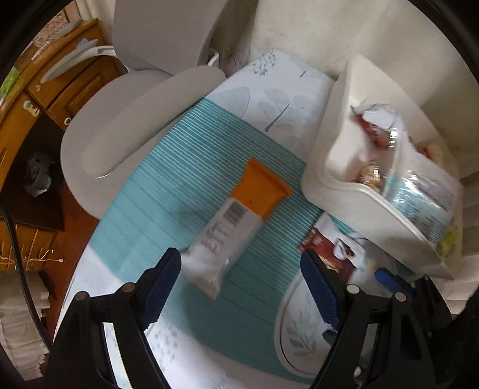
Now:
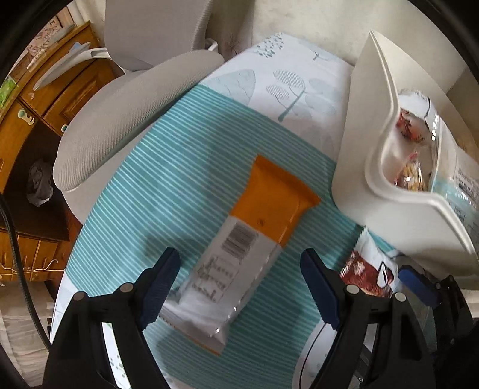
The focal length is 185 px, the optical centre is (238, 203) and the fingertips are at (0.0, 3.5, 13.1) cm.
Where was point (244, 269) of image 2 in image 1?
[237, 232]
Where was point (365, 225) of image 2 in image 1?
[326, 210]
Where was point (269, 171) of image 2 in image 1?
[257, 170]
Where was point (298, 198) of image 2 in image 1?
[276, 189]
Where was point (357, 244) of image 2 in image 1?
[317, 222]
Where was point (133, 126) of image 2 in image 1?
[154, 129]
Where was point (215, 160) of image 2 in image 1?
[217, 159]
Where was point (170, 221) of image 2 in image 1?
[183, 201]
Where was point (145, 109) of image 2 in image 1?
[162, 115]
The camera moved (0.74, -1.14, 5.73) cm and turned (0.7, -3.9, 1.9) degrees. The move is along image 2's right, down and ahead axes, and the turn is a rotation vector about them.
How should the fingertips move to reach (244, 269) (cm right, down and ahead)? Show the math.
In image 1: (237, 232)
Lens distortion: small
With the camera's turn undone = (237, 232) rotated by (-0.7, 3.9, -1.9) degrees = (251, 234)
Parallax in y = 234 − 269 = -35 px
Pixels from centre = 234 − 203 = 31 px
Depth = (focal length × move down − pixels from centre × move ahead) / parallax = (185 × (-1.14) − 31 × 5.73) / (-35) = (-210.9 − 177.63) / (-35) = -388.53 / (-35) = 11.1 cm
Right of the camera ≈ 0.3 cm
Down from the camera ≈ 4.2 cm
From the fingertips = (right, down, depth) − fingertips = (0.3, 4.2, 11.1) − (0.0, 3.5, 13.1) = (0.3, 0.7, -2.0) cm
Would closing now pinch that exact spot? yes
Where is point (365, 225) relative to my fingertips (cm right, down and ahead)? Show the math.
In image 1: (326, 210)
Lens distortion: too large to triangulate
Depth by eye ≈ 12.5 cm
Right of the camera ≈ 10.5 cm
Down from the camera ≈ 1.8 cm
From the fingertips = (right, down, depth) − fingertips = (10.5, 1.8, 12.5) − (0.0, 3.5, 13.1) = (10.5, -1.7, -0.6) cm
Would closing now pinch that exact spot? no
